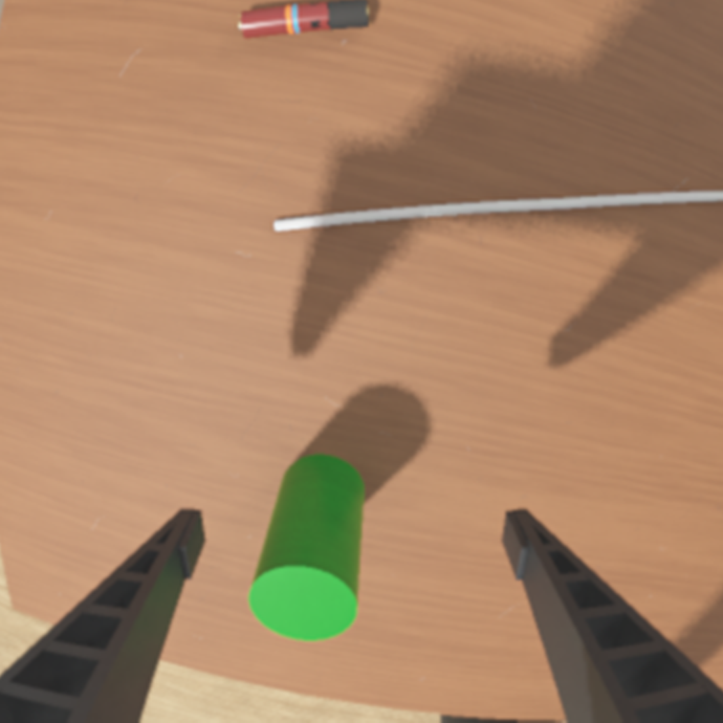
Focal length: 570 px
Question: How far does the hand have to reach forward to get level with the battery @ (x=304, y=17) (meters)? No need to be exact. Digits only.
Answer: 0.05

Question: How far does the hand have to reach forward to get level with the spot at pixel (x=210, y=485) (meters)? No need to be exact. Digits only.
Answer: 0.08

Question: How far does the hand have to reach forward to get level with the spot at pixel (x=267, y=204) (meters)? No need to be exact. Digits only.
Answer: 0.07

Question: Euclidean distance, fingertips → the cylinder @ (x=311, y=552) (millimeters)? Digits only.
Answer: 22

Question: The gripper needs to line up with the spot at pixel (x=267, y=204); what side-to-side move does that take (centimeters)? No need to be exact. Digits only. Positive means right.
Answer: -3

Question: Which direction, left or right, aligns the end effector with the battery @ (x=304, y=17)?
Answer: left

